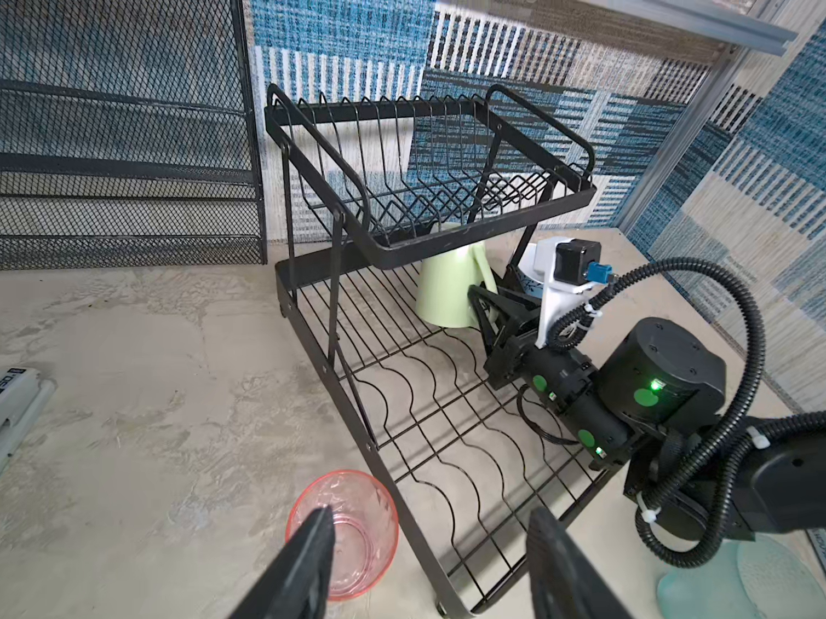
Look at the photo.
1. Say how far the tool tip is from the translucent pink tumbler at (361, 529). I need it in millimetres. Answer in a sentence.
Distance is 310 mm.
